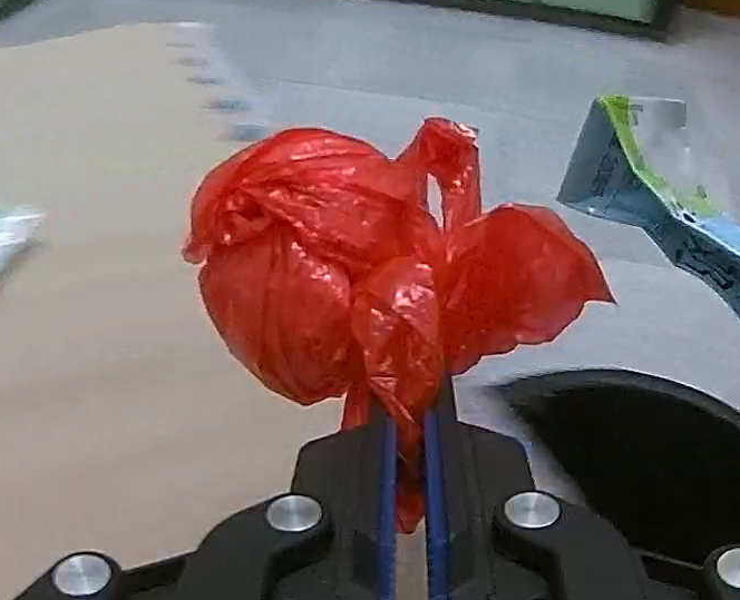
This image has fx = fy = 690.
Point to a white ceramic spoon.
white ceramic spoon not found
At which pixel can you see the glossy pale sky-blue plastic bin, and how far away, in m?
no glossy pale sky-blue plastic bin in this image
Guess how far the spot at [622, 18] is from the lens. (in m)
1.89 metres
